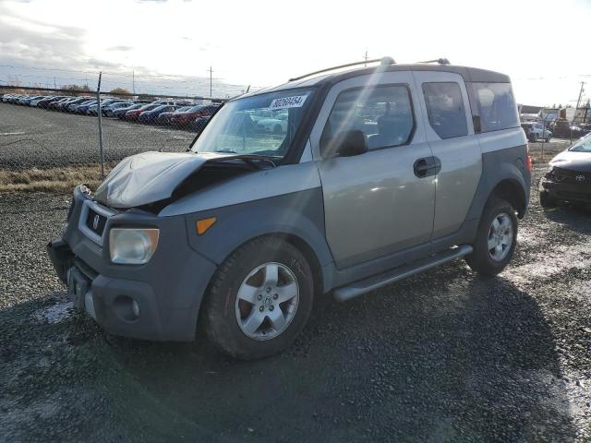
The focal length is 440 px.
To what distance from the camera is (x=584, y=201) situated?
24.1 feet

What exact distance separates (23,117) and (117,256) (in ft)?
118

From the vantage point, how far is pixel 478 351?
3123 millimetres

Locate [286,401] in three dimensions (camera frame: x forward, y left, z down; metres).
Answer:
(2.57, 0.05, 1.05)

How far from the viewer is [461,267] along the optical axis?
4.88m

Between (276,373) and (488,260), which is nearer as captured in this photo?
(276,373)

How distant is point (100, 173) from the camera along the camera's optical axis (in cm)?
938

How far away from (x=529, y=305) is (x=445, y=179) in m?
1.35

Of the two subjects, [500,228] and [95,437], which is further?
[500,228]

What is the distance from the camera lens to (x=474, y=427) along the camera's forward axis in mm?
2365

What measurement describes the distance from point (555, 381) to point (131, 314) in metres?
2.68

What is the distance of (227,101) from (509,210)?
3094 mm

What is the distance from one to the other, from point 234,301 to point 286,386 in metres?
0.61

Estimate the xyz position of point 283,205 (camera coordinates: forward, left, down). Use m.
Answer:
(2.93, 0.08, -0.11)

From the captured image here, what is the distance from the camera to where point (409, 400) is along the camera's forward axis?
259cm

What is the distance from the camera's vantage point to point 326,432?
7.60 ft

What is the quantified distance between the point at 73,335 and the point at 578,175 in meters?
7.75

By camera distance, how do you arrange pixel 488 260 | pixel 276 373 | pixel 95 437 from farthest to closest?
pixel 488 260, pixel 276 373, pixel 95 437

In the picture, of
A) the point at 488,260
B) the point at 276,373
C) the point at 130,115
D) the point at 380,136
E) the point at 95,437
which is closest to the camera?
the point at 95,437

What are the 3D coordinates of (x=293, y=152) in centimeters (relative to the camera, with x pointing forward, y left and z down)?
(309, 2, -48)

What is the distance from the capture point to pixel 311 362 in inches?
117

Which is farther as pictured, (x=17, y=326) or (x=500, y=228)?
(x=500, y=228)

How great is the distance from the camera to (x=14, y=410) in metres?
2.45
